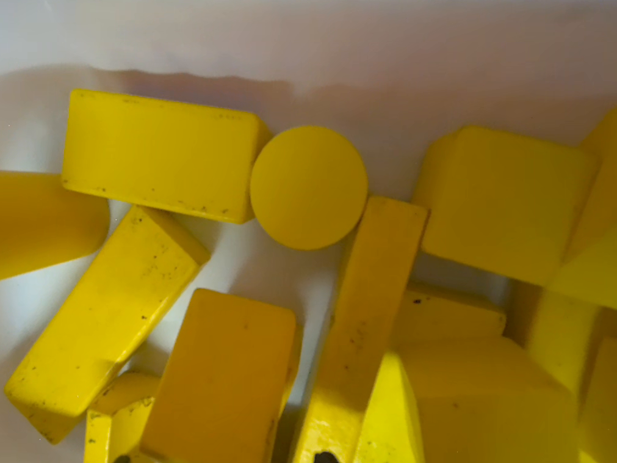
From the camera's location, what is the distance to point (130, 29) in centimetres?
9.3

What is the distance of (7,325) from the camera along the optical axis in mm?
142

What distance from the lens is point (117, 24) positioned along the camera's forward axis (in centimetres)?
9.1

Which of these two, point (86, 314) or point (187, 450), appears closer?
point (187, 450)

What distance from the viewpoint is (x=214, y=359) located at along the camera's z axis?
0.10 m

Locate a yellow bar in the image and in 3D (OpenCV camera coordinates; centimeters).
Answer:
[217,387], at (-2.2, 3.5, 9.6)

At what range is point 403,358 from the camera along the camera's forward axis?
4.63 inches

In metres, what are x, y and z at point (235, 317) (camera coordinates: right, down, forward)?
(-0.020, 0.021, 0.106)

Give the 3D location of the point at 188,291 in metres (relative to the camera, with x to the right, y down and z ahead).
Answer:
(-0.044, 0.020, 0.144)

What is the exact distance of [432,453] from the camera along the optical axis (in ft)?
0.33

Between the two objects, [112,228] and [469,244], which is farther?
[112,228]

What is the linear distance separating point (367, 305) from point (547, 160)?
1.98 inches

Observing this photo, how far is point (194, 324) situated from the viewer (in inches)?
4.05

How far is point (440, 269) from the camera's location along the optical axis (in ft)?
0.46

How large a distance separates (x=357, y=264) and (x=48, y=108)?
115 millimetres

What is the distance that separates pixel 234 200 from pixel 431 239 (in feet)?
0.17

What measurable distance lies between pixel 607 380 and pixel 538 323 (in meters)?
0.02

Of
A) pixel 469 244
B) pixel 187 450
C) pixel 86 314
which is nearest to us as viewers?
pixel 187 450
